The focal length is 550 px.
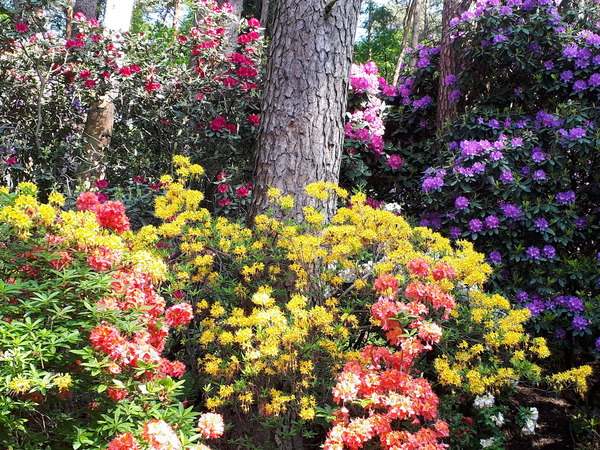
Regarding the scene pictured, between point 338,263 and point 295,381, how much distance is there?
2.43 ft

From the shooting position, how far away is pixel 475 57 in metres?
4.82

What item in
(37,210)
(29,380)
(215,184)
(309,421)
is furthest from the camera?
(215,184)

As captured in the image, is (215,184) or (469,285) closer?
(469,285)

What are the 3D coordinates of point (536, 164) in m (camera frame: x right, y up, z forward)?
(1.73, 0.44, 4.15)

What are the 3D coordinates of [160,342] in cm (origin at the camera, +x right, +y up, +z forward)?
(-63, -53, 245)

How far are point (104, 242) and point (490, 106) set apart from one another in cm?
366

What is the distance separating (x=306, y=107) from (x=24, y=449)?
275 centimetres

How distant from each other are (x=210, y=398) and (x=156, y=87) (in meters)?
3.45

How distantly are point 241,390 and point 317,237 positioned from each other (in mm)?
937

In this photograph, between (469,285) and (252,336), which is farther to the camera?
(469,285)

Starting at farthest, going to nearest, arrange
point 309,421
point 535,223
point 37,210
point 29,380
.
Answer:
point 535,223
point 309,421
point 37,210
point 29,380

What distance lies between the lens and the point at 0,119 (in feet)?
17.1

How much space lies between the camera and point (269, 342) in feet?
7.95

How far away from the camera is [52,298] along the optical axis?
2.04 m

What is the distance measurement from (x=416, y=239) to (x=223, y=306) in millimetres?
1254

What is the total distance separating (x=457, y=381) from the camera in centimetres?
263

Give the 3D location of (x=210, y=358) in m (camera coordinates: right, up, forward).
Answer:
(-0.47, -0.69, 2.80)

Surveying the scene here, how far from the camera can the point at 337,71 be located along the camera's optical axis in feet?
13.1

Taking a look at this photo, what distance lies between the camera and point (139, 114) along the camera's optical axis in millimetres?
5449

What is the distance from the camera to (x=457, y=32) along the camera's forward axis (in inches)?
200

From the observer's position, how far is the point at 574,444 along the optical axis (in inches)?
144

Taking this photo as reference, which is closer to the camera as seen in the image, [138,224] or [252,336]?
[252,336]
